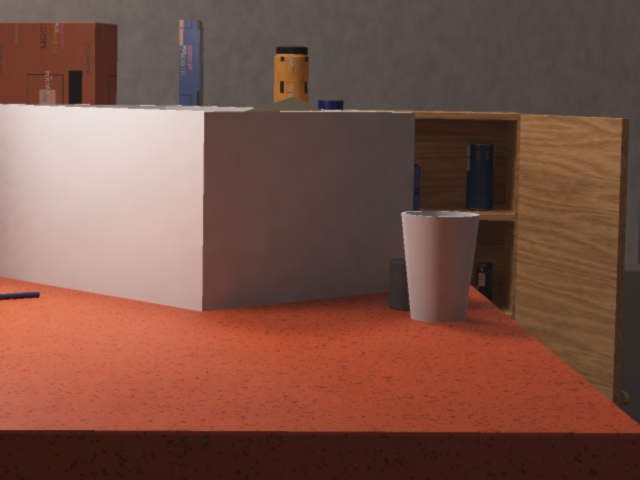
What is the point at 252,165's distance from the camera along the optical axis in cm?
139.4

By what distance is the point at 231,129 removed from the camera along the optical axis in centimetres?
137.5

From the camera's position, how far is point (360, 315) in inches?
53.54

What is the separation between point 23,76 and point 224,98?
3368mm

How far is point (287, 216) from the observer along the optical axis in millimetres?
1428

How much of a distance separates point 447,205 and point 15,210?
5.874ft

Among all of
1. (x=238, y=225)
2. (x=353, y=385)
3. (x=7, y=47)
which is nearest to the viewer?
(x=353, y=385)

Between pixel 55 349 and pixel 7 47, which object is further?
pixel 7 47

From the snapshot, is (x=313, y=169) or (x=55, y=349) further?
(x=313, y=169)

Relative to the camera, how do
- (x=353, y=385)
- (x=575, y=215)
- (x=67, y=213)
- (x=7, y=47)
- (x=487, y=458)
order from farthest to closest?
(x=575, y=215)
(x=7, y=47)
(x=67, y=213)
(x=353, y=385)
(x=487, y=458)

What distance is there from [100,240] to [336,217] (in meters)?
0.217

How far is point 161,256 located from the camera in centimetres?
140.5

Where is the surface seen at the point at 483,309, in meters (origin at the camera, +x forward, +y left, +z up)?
(1.411, -0.144, -0.061)

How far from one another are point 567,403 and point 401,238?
1.837 feet

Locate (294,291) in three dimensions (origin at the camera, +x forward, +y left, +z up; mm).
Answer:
(1441, 23, -46)

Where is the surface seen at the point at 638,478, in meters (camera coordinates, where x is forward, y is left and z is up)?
(0.903, -0.179, -0.134)

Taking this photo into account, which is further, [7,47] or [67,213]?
[7,47]

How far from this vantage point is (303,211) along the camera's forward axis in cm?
144.1

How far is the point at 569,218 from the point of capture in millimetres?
2853

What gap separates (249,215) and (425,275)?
0.173 m

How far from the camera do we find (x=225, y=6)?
17.338 feet

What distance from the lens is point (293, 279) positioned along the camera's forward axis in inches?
56.64

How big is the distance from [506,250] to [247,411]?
235.8 cm
